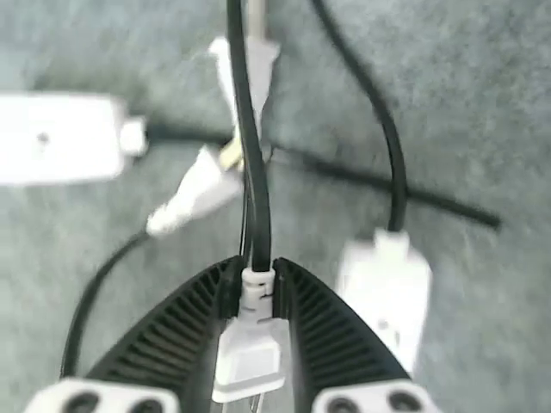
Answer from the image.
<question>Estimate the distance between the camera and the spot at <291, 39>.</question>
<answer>~14.3 centimetres</answer>
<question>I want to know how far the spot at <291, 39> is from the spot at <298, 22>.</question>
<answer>~0.6 centimetres</answer>
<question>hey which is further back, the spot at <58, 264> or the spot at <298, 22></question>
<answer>The spot at <58, 264></answer>
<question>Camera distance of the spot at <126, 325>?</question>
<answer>~16.7 centimetres</answer>
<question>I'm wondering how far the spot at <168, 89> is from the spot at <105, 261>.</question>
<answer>~7.6 centimetres</answer>
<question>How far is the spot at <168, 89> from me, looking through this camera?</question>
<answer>~14.9 centimetres</answer>
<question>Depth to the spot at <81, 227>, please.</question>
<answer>~16.0 centimetres</answer>
